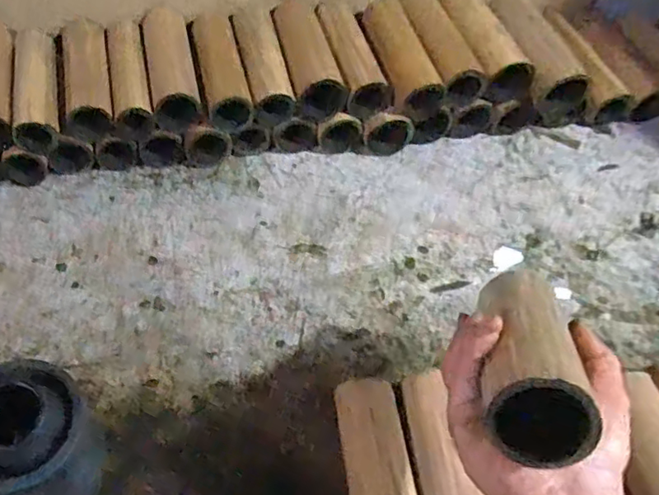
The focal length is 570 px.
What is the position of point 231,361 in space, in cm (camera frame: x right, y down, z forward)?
(-9.8, 11.1, 53.8)

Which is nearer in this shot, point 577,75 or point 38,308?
point 38,308

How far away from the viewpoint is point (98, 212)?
628mm

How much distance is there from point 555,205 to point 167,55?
0.49 metres

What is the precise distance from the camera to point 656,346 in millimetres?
634

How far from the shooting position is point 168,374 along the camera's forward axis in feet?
1.69

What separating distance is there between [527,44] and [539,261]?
258 mm

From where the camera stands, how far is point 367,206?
2.291ft

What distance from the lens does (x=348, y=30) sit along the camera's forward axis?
2.454ft

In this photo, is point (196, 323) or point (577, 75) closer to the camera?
point (196, 323)

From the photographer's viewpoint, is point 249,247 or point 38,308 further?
point 249,247

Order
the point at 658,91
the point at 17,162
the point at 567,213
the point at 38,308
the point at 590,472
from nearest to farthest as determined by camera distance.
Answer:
the point at 590,472 < the point at 38,308 < the point at 17,162 < the point at 567,213 < the point at 658,91

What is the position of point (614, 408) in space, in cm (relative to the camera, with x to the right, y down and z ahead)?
(15.2, 9.2, 35.6)

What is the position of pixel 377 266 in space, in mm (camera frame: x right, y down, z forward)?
(44, 22, 644)

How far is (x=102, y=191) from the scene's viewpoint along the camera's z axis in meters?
0.65

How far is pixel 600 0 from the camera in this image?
3.052ft

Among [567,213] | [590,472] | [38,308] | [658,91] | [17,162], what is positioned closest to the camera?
[590,472]

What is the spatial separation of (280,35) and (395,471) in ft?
1.74

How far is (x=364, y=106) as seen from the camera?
27.81 inches

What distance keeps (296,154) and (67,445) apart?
1.548 feet

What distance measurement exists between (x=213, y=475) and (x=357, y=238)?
31.1 cm

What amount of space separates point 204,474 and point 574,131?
64.0 cm

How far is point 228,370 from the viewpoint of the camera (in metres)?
0.53
